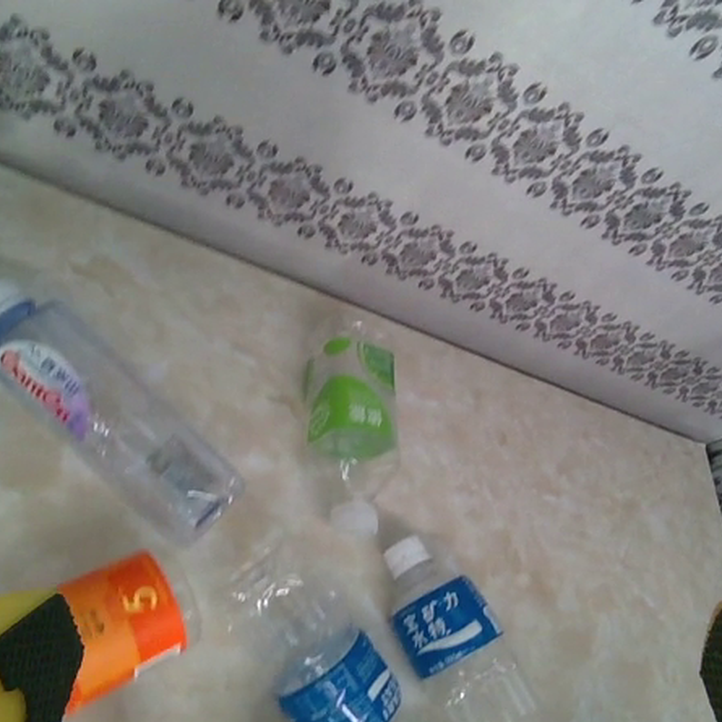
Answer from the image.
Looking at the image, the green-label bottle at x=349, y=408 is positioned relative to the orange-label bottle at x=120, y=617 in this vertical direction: up.
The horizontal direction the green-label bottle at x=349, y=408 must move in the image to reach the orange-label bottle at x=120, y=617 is left.
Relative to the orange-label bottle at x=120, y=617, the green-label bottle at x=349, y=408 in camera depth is farther.
